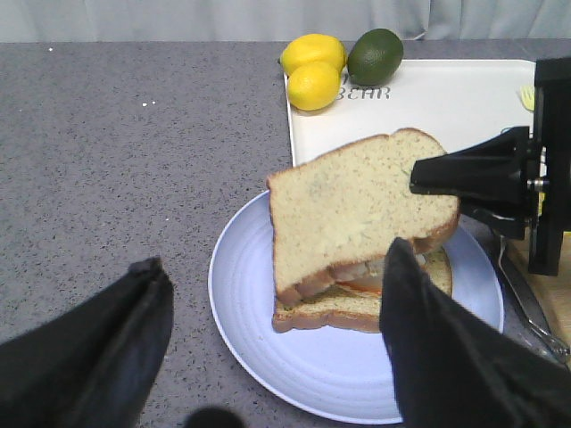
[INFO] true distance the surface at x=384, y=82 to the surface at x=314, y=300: 15 inches
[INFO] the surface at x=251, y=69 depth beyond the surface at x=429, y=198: 13 inches
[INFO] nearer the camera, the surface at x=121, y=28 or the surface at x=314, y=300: the surface at x=314, y=300
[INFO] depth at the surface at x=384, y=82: 24 inches
